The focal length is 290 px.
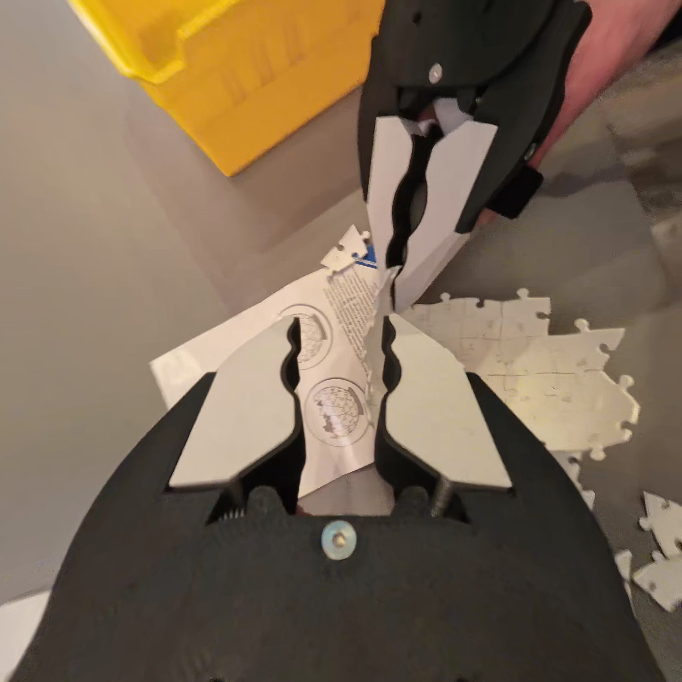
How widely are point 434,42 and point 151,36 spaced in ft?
1.02

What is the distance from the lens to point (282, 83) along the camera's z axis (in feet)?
0.66

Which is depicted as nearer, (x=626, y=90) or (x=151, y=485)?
(x=151, y=485)

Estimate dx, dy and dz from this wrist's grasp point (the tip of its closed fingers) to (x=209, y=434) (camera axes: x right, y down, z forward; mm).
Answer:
(-33, 34, -71)

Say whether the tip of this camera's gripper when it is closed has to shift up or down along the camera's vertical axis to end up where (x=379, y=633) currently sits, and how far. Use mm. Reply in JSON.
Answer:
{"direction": "down", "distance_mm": 51}

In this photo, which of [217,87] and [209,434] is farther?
[217,87]

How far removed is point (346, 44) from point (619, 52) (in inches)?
6.74

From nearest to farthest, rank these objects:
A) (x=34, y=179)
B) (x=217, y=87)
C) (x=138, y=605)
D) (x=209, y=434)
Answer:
(x=138, y=605)
(x=209, y=434)
(x=217, y=87)
(x=34, y=179)

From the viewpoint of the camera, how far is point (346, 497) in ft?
0.69

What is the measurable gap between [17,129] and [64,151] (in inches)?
2.51

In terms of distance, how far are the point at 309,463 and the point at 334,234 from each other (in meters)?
0.18

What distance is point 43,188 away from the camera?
27.2 centimetres

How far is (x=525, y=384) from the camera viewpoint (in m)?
0.17

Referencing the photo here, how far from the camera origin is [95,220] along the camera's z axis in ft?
0.86

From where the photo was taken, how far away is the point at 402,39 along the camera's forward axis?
4.78 inches

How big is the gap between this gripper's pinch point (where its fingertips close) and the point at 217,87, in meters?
0.17

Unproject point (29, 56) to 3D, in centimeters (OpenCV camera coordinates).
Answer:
(-31.8, -29.0, 29.2)

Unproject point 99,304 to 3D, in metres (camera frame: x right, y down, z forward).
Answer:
(-0.211, -0.032, 0.251)

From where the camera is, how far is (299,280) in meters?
0.23

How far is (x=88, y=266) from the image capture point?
0.26 metres

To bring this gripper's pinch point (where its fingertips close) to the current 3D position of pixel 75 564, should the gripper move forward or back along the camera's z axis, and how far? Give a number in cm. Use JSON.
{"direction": "back", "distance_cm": 9.3}

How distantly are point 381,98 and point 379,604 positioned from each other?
0.19m

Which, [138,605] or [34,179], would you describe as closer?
[138,605]

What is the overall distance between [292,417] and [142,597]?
0.04 meters

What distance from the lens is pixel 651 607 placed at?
0.18 meters

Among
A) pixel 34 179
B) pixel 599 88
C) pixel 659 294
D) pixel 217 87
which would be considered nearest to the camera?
pixel 599 88

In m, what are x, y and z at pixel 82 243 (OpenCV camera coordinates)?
(-0.235, -0.088, 0.260)
